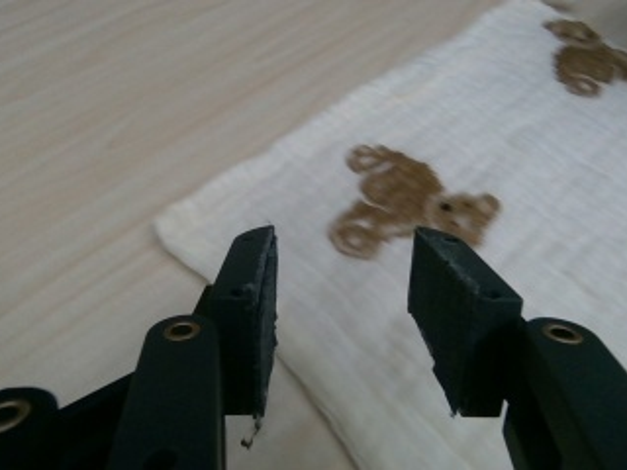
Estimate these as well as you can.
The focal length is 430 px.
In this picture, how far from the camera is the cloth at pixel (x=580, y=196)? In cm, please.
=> roughly 20.5 centimetres
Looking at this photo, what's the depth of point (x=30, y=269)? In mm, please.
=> roughly 177 millimetres
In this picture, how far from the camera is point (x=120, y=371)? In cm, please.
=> roughly 15.5 centimetres
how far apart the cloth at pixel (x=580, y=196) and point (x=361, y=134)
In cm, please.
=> roughly 11.1 centimetres
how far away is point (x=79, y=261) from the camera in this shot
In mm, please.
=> roughly 179 millimetres
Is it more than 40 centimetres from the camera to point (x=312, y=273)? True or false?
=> false
